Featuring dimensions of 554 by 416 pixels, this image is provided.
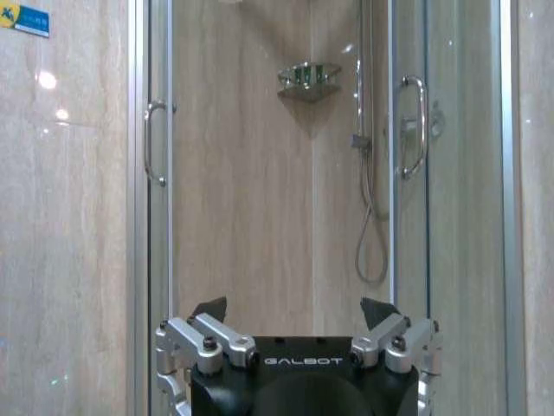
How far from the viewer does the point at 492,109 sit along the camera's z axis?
0.817 meters

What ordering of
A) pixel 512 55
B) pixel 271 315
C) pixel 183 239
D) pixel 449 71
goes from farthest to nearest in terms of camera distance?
pixel 271 315 > pixel 183 239 > pixel 449 71 > pixel 512 55

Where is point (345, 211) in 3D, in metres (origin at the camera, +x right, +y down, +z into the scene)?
(0.307, -0.006, 1.318)

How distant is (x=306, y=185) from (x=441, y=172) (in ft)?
2.279

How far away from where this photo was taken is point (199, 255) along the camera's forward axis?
1.216m

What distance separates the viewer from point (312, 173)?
1534 millimetres

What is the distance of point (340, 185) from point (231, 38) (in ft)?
2.379

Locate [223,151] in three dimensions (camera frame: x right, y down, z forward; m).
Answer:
(-0.255, -0.212, 1.285)

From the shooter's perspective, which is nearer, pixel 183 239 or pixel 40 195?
pixel 40 195

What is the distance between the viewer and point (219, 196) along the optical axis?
49.95 inches

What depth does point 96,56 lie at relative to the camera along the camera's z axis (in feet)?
3.371

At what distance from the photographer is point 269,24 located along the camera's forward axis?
142.0cm

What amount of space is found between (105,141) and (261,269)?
766 mm

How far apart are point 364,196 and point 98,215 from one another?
1.046m

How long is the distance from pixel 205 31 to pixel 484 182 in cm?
115.3

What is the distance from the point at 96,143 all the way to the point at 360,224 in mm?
1069

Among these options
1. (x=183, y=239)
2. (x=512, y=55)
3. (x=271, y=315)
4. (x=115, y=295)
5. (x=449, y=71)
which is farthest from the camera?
(x=271, y=315)

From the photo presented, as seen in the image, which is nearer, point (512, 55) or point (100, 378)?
point (512, 55)

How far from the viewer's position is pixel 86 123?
100.7cm

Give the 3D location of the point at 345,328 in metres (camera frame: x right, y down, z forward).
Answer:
(0.304, 0.398, 1.301)

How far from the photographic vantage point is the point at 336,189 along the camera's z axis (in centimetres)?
137.9

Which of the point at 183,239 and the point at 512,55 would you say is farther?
the point at 183,239

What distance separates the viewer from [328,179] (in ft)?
4.672
